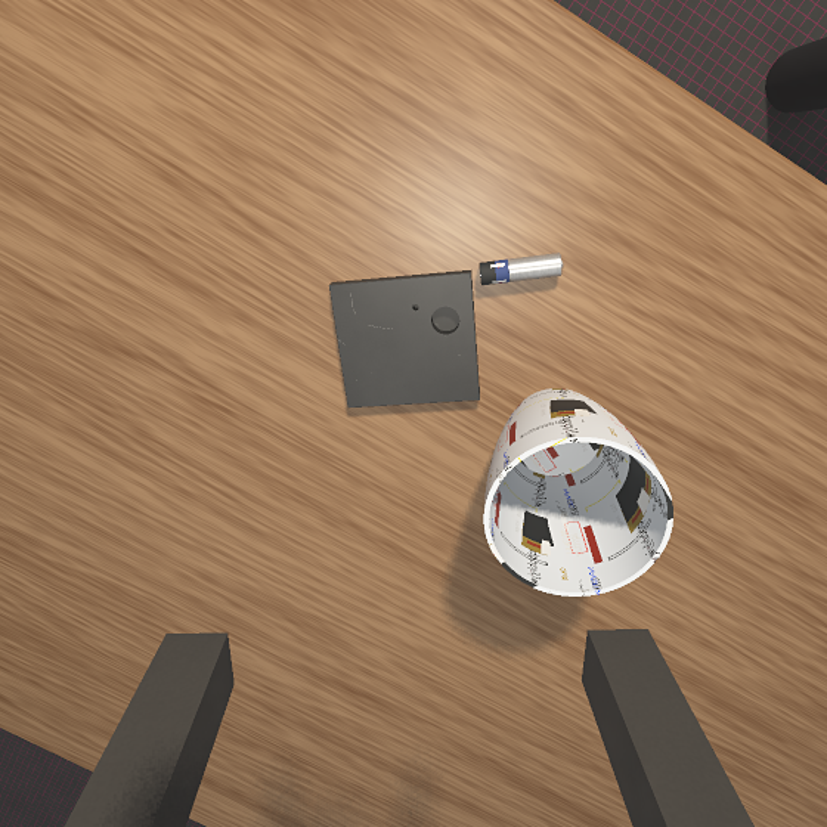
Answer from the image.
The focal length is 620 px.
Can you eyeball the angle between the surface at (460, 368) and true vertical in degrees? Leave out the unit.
90
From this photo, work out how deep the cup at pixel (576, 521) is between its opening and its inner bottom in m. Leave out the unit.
0.110
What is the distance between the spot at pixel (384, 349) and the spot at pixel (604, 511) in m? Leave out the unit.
0.177
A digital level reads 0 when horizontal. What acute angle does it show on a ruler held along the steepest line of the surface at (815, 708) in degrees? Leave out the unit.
0
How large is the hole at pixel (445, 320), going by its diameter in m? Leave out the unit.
0.018
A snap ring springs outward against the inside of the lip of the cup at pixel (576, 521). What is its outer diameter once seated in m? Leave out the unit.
0.092
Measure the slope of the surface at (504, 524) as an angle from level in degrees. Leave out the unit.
86
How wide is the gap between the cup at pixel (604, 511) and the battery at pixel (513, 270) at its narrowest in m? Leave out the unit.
0.073
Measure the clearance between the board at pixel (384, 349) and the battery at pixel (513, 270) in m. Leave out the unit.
0.006
